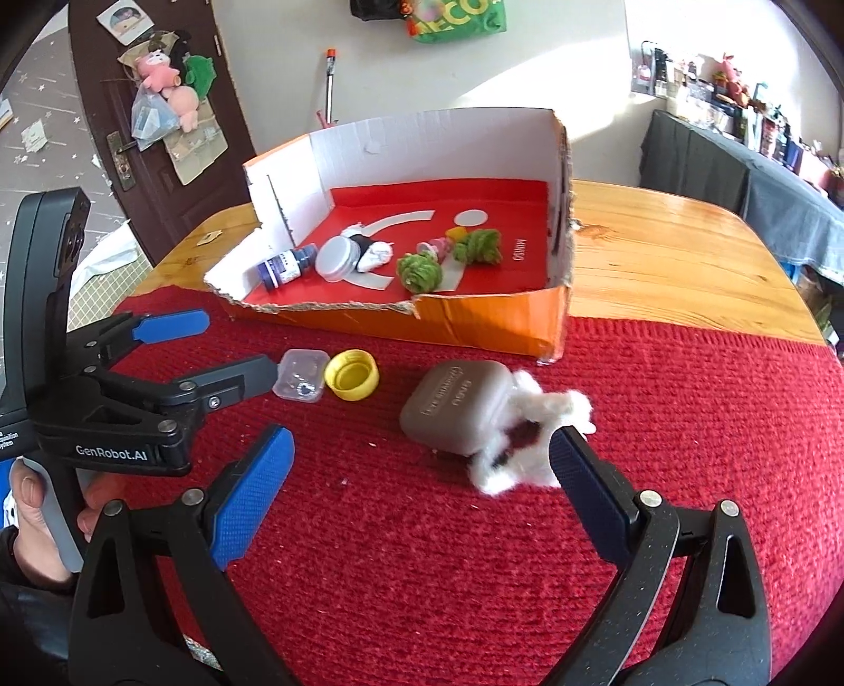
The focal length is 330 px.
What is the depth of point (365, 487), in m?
0.150
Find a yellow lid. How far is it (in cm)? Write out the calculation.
Position in the image: (353, 377)
Endpoints: (329, 387), (375, 364)
Size in pixels = √((375 − 329)² + (387 − 364)²) = 51 px
Physical size ≈ 3.2 cm
Distance from the camera = focal length × physical size ÷ size in pixels = 330 × 3.2 ÷ 51 = 20.7 cm
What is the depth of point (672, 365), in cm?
15.8
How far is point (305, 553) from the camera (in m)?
0.128
